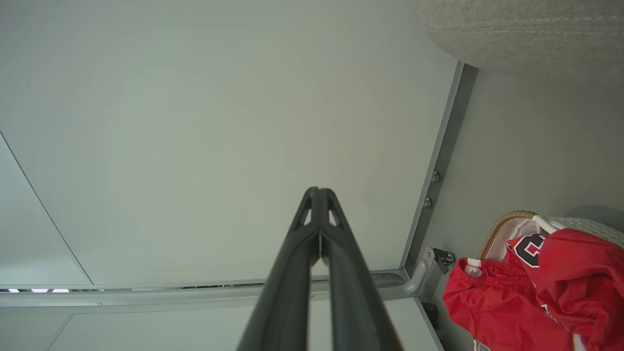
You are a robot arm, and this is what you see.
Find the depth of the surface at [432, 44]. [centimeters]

56.2 centimeters

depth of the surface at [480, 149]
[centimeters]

61.7 centimeters

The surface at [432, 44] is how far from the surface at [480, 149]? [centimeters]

29.7 centimeters

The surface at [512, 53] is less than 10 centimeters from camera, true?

No

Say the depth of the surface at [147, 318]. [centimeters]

75.6 centimeters

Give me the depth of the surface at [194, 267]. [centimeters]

84.7 centimeters

